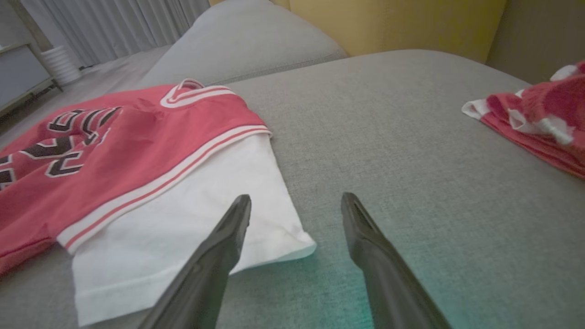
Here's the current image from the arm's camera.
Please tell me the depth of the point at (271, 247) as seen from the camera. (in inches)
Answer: 5 in
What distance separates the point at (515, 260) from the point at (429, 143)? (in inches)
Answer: 4 in
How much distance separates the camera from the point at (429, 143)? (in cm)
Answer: 17 cm
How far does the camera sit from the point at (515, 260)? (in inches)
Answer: 4 in
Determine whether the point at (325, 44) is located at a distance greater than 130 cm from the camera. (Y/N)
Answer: N
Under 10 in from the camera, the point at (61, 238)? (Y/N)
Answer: Y
